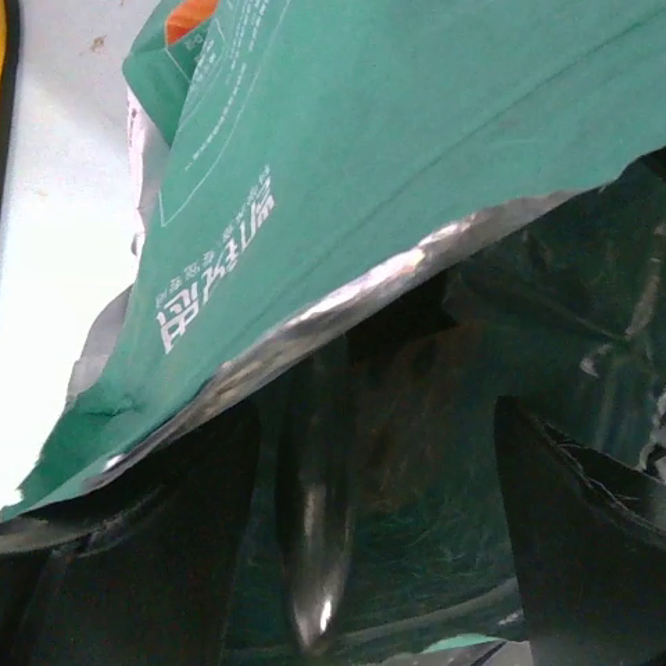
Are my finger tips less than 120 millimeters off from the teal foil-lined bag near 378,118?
yes

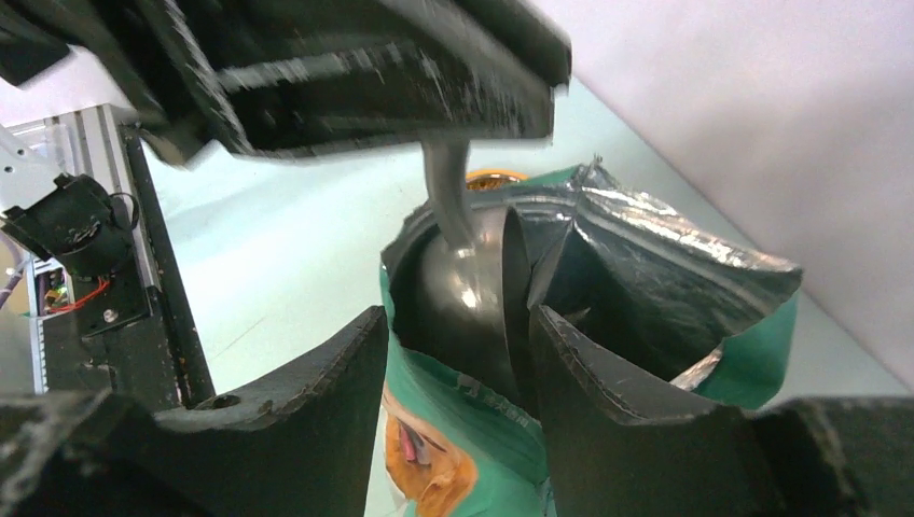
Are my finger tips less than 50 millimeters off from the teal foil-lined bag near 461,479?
no

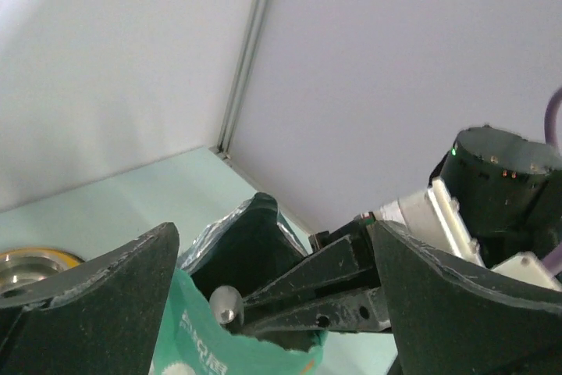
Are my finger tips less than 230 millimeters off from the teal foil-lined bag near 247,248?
yes

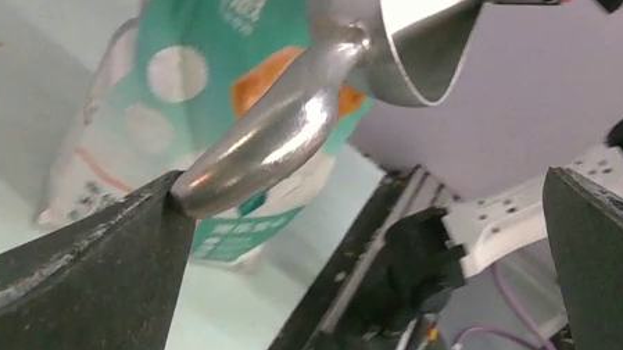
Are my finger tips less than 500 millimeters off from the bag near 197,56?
yes

